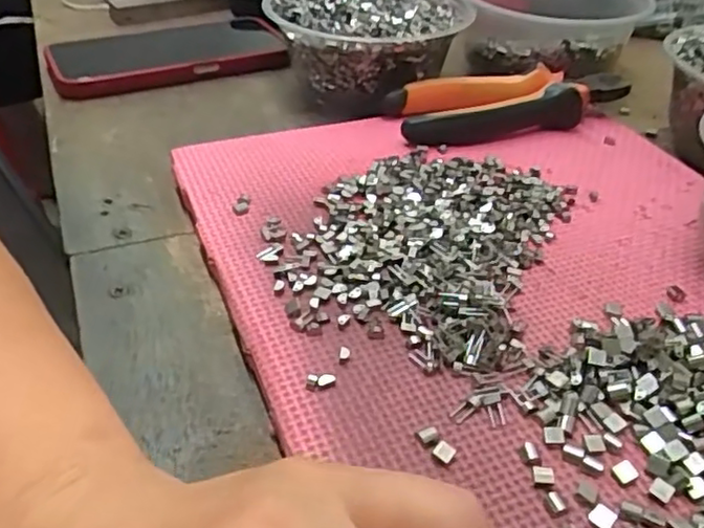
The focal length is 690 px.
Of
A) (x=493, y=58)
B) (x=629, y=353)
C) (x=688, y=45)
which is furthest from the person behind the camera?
(x=493, y=58)

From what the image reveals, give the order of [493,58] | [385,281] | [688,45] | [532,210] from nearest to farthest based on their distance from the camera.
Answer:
[385,281]
[532,210]
[688,45]
[493,58]

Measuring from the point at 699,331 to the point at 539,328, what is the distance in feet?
0.200

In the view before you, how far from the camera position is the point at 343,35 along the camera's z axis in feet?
1.364

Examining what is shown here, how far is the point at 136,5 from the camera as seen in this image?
0.589m

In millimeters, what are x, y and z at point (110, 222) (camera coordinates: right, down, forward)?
(-123, -21, 354)

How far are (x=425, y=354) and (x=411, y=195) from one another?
10.8cm

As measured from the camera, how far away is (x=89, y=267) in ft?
1.065

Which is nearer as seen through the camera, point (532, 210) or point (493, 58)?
point (532, 210)

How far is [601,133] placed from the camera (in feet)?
1.385

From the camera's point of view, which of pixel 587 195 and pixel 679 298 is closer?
pixel 679 298

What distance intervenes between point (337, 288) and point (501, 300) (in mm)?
68

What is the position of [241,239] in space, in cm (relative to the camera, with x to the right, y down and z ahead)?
(-5.1, -1.1, 31.9)

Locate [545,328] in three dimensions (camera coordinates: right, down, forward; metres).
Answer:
(0.078, 0.026, 0.281)

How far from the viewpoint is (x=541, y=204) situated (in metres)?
0.347

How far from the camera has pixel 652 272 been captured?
317 mm

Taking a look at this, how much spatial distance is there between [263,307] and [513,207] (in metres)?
0.138

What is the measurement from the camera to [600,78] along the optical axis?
43.9 cm

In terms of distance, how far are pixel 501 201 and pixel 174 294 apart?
165mm

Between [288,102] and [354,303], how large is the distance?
226 millimetres

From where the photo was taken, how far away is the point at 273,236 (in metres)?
0.319

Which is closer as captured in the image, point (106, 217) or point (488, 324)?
point (488, 324)

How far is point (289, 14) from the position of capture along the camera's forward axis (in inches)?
17.57
